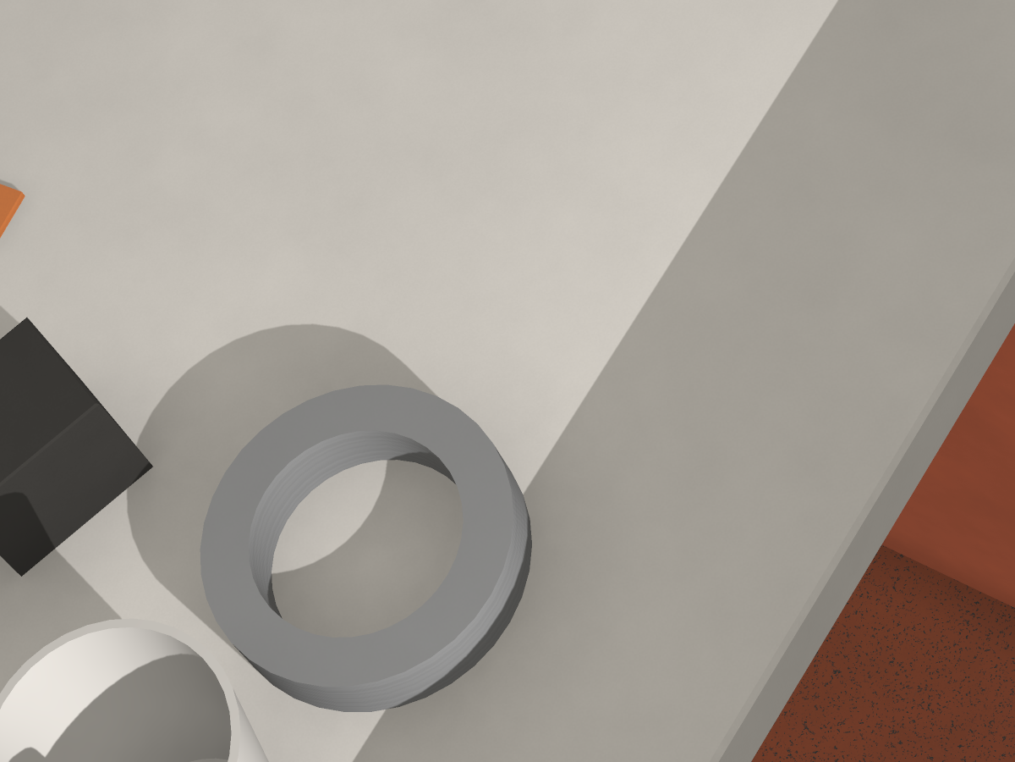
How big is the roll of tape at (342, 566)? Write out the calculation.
True size ≈ 11.0 cm
Edges: (235, 647), (497, 450)
Size in pixels = √((497 - 235)² + (647 - 450)²) = 328 px
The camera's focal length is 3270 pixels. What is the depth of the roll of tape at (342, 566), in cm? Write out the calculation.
Depth = focal length · true size / size in pixels = 3270 · 11.0 / 328 = 109.7 cm
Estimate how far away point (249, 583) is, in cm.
110.4
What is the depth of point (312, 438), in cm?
112.3
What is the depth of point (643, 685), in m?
1.08
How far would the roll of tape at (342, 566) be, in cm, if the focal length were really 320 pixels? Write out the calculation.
Depth = focal length · true size / size in pixels = 320 · 11.0 / 328 = 10.7 cm
